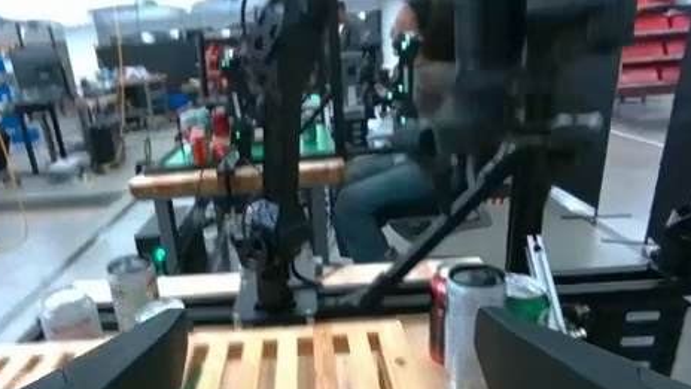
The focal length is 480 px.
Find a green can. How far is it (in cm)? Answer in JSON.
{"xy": [524, 301], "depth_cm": 50.1}
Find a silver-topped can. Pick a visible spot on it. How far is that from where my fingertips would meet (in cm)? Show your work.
Where the fingertips would meet: at (336, 331), depth ≈ 11.0 cm
Silver-topped can: at (131, 272), depth ≈ 58.3 cm
Ahead = object depth − fingertip depth = 58.3 − 11.0 = 47.3 cm
Right of the fingertips ≈ -20.4 cm
Down from the fingertips ≈ 1.1 cm
Total distance = √(ahead² + right² + down²) = √(47.3² + (-20.4)² + 1.1²) = 51.5 cm
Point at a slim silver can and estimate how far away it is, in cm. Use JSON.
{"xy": [475, 280], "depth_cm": 48.5}
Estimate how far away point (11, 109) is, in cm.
481.4
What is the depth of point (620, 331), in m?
0.726
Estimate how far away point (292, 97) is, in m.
0.596
